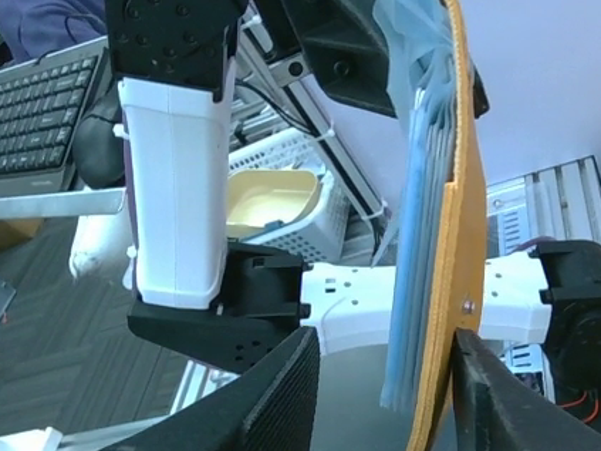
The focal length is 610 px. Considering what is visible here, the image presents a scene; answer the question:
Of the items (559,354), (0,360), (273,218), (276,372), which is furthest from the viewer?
(0,360)

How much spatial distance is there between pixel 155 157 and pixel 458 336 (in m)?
0.277

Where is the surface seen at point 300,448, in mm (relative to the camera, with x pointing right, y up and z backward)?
(0, -44, -121)

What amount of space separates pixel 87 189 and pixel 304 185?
36.9 cm

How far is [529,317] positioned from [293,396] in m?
0.378

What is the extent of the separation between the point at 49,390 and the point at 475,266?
115.05 inches

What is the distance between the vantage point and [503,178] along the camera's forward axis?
786 mm

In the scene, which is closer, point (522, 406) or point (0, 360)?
point (522, 406)

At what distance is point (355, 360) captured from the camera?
2.352 ft

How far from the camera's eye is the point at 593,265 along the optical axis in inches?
17.86

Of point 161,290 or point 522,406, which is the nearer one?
point 522,406

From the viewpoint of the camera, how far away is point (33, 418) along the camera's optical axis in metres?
2.680

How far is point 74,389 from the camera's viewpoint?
2.671m

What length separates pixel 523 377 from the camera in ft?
1.885

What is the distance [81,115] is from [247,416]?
0.546 metres

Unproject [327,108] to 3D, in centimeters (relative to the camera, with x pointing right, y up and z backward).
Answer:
(3.7, 14.2, -76.4)

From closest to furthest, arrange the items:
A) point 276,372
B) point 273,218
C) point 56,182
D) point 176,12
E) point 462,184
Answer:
point 276,372 → point 462,184 → point 176,12 → point 56,182 → point 273,218

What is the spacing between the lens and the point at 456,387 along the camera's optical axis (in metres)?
0.123

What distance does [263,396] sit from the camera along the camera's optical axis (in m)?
0.099

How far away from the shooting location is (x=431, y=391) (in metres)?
0.135

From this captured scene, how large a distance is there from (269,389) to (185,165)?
11.37 inches

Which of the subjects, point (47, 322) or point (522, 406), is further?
point (47, 322)

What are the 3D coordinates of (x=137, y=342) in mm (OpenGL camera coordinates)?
(-660, -489, -2667)
